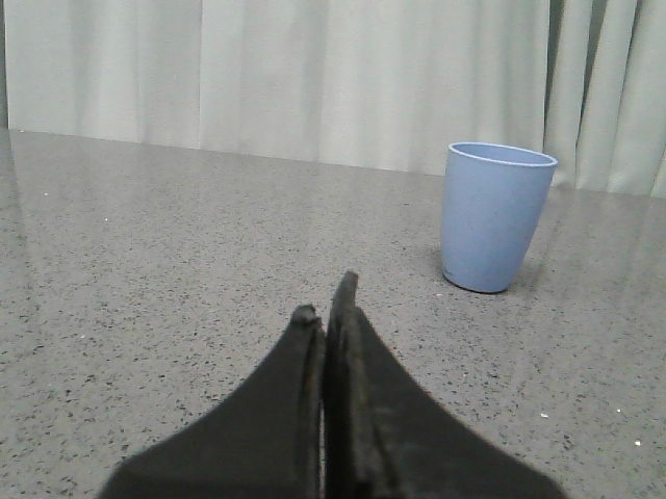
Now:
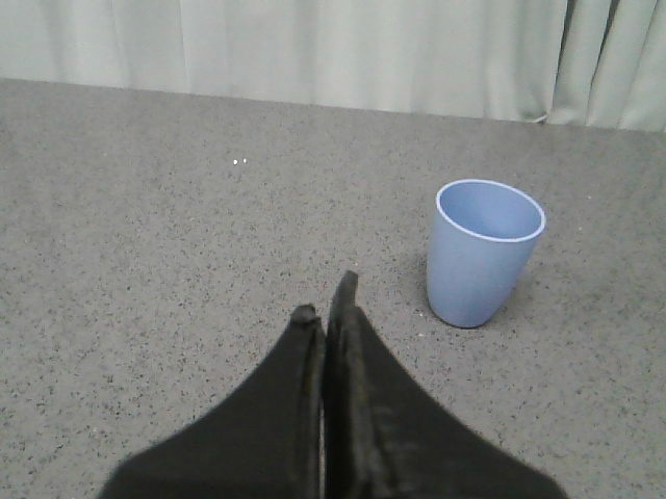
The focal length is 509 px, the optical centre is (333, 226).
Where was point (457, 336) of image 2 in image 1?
[477, 298]
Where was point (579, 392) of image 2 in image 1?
[615, 341]
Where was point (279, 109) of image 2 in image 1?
[284, 163]
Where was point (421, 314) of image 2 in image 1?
[437, 282]
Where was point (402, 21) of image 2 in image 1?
[400, 86]
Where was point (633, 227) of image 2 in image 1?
[638, 244]
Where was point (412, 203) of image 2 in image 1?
[418, 219]
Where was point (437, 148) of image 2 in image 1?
[437, 191]
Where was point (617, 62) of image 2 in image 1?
[597, 128]
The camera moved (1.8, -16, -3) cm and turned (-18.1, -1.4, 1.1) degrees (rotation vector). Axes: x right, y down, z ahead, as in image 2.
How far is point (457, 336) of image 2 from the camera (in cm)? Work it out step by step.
Same point in image 1: (477, 298)
Lens distortion: small
Without the rotation = (477, 298) rotated by (18.1, 1.4, -1.1) degrees = (491, 133)
Disparity in y = 133 - 336 = -203 px
Pixels from centre = 133 - 226 = -93 px
Depth = (focal length * move down - pixels from centre * move ahead) / disparity = (509 * (-16) - (-93) * (-3)) / (-203) = (-8144 - 279) / (-203) = -8423 / (-203) = 41.5 cm
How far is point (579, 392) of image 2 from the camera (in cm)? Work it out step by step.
Same point in image 1: (615, 341)
Lens distortion: small
Without the rotation = (615, 341) rotated by (18.1, 1.4, -1.1) degrees = (627, 173)
Disparity in y = 173 - 392 = -219 px
Pixels from centre = 173 - 226 = -53 px
Depth = (focal length * move down - pixels from centre * move ahead) / disparity = (509 * (-16) - (-53) * (-3)) / (-219) = (-8144 - 159) / (-219) = -8303 / (-219) = 37.9 cm
